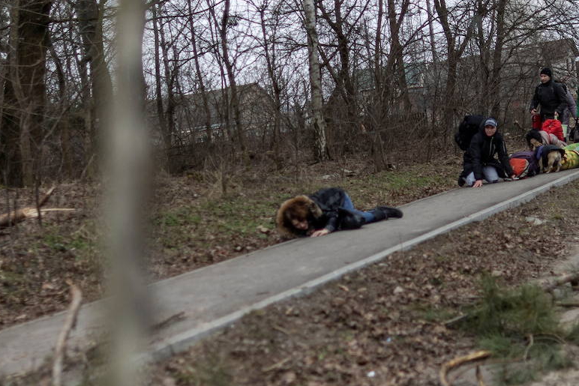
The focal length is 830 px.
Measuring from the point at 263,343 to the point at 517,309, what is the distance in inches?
71.3

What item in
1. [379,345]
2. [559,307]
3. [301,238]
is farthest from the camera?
[301,238]

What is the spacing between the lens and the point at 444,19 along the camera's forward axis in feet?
67.0

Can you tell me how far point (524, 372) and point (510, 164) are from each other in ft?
34.4

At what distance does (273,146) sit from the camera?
17120mm

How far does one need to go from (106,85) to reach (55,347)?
249 cm

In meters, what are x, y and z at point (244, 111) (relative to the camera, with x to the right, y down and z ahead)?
(-0.91, -1.67, 16.92)

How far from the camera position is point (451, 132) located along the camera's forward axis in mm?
19613

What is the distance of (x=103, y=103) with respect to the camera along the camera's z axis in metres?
2.16

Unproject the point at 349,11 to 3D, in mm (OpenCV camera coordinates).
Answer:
(1334, -4103, 18943)

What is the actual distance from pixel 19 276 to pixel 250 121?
9655 mm

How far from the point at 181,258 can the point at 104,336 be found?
6.37m

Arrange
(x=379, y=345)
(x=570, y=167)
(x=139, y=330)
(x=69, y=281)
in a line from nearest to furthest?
(x=139, y=330) < (x=379, y=345) < (x=69, y=281) < (x=570, y=167)

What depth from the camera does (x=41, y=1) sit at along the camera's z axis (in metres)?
10.4

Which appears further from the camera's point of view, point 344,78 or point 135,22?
point 344,78

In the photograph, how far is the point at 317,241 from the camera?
30.5 feet

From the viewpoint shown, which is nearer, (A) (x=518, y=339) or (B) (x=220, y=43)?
(A) (x=518, y=339)

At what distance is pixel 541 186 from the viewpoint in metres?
13.1

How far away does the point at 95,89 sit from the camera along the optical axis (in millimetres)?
3180

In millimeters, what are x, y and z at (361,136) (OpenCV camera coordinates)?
(1540, -1226, 18063)

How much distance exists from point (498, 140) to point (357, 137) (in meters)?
4.20

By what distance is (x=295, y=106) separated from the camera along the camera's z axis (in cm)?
1808

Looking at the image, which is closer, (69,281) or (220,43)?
(69,281)
